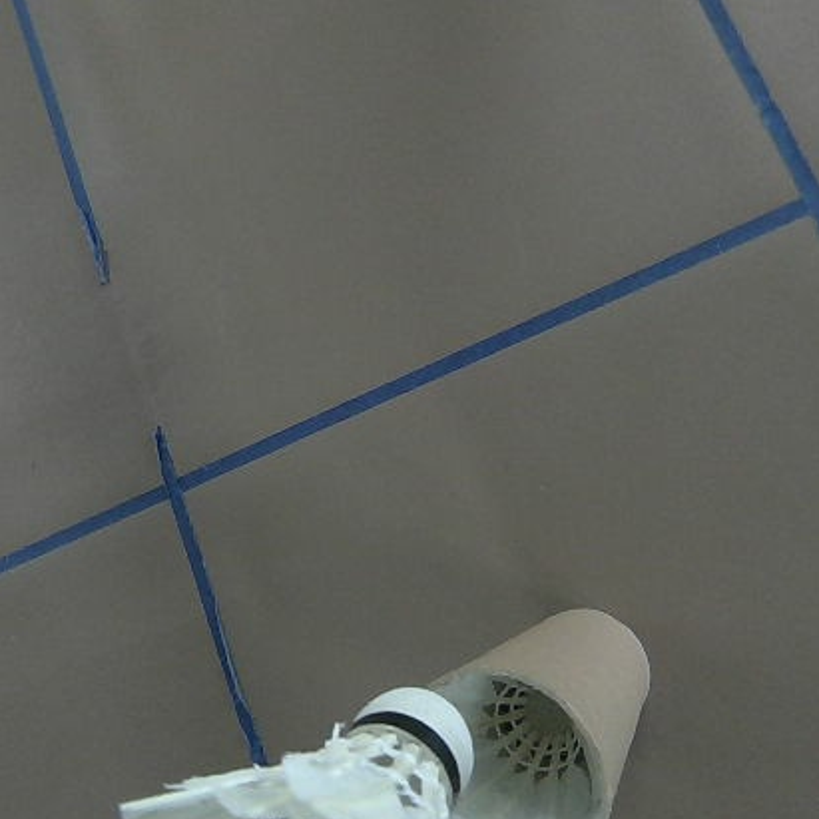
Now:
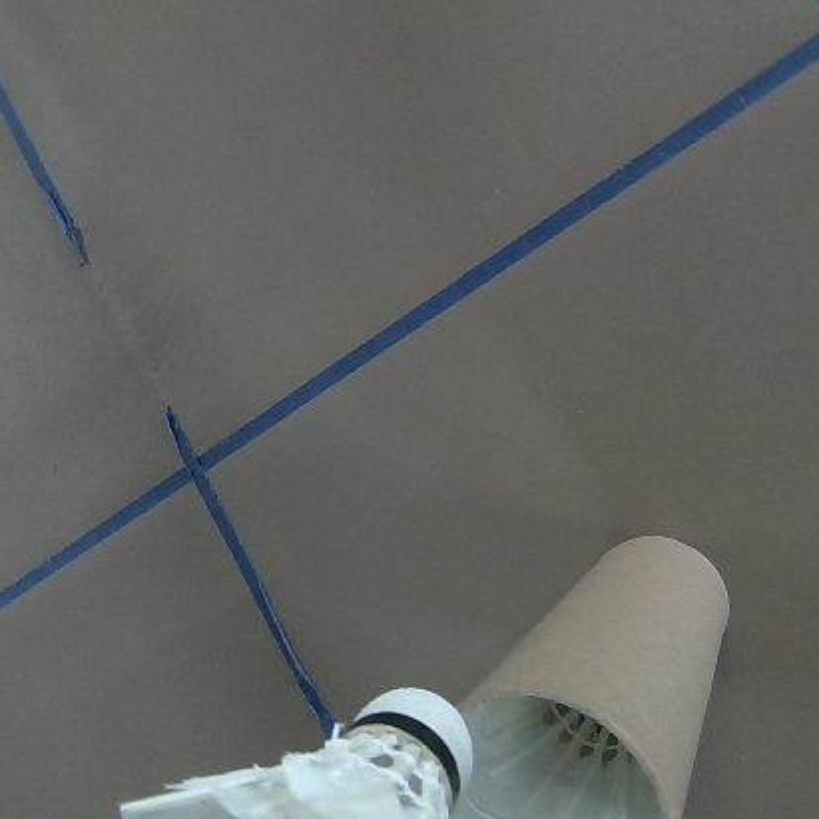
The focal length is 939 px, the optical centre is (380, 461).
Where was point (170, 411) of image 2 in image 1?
[160, 431]
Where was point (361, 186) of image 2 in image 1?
[377, 259]
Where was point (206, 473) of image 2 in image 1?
[183, 494]
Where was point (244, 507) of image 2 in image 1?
[213, 531]
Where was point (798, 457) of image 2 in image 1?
[726, 557]
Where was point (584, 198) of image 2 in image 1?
[573, 304]
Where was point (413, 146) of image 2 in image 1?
[430, 233]
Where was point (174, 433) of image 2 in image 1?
[159, 452]
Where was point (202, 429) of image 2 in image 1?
[187, 453]
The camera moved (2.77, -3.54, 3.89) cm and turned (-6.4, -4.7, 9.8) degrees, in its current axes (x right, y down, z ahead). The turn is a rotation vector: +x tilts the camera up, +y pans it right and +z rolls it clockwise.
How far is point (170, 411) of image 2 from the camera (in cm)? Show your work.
Same point in image 1: (160, 431)
Lens distortion: small
Corrected for the turn = (160, 431) rotated by (6.4, 4.7, -9.8) degrees = (227, 358)
Disparity in x = 227 − 170 = 57 px
Pixels from centre = 227 − 380 = -153 px
Depth = (focal length × move right − pixels from centre × move ahead) / disparity = (939 × 2.77 − (-153) × 3.89) / 57 = (2601.03 − (-595.17)) / 57 = 3196.2 / 57 = 56.1 cm
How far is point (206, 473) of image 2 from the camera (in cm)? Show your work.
Same point in image 1: (183, 494)
Lens distortion: small
Corrected for the turn = (183, 494) rotated by (6.4, 4.7, -9.8) degrees = (261, 416)
Disparity in y = 416 − 473 = -57 px
Pixels from centre = 416 − 461 = -45 px
Depth = (focal length × move down − pixels from centre × move ahead) / disparity = (939 × (-3.54) − (-45) × 3.89) / (-57) = (-3324.06 − (-175.05)) / (-57) = -3149.01 / (-57) = 55.2 cm
